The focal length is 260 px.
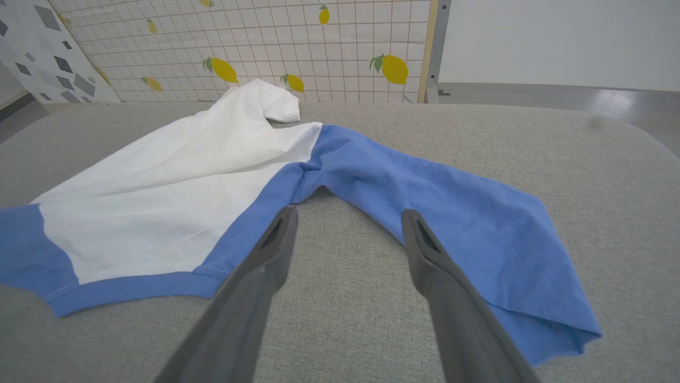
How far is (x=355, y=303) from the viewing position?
7.43 inches

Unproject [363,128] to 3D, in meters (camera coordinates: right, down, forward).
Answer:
(0.032, -0.080, 0.337)

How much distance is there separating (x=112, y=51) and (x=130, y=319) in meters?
1.185

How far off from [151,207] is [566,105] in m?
1.278

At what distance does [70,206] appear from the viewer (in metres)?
0.246

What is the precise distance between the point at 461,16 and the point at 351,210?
886 millimetres

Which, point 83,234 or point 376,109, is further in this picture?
point 376,109

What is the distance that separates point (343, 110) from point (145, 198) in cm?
26.1

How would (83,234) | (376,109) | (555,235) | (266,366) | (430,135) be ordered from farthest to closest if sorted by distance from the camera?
(376,109)
(430,135)
(83,234)
(555,235)
(266,366)

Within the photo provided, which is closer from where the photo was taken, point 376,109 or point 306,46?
point 376,109

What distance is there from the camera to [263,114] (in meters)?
0.329

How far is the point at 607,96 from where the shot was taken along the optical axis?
2.933 ft

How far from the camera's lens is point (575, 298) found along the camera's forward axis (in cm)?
15.3

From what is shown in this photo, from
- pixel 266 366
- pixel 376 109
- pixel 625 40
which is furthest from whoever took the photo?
pixel 625 40

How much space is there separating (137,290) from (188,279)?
0.045 metres

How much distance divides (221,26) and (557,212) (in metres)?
0.969

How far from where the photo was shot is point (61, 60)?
3.296 ft

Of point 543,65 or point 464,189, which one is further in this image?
point 543,65

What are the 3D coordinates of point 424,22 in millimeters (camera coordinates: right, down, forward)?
(231, -454, 696)

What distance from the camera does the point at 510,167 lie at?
267mm

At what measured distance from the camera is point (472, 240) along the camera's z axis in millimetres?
202

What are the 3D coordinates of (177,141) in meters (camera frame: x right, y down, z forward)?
(-0.190, -0.058, 0.308)

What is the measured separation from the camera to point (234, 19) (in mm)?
788
